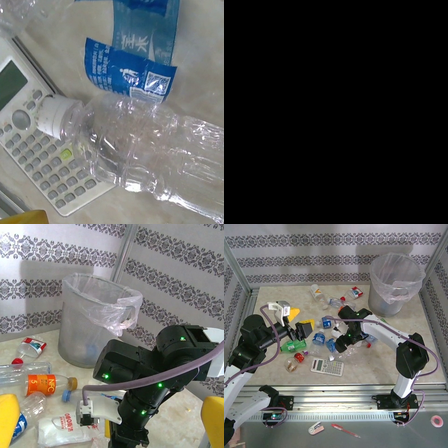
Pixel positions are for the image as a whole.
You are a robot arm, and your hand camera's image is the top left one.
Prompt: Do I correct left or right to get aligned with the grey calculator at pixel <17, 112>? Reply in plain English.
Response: Left, as far as I can tell.

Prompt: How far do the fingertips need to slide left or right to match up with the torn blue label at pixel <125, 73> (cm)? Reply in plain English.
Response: My estimate is 0.6 cm left.

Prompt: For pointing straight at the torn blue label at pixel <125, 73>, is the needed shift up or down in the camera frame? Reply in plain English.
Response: Camera frame says up.

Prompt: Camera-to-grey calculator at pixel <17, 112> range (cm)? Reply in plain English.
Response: The depth is 19.2 cm.

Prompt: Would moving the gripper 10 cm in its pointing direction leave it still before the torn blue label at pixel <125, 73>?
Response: no

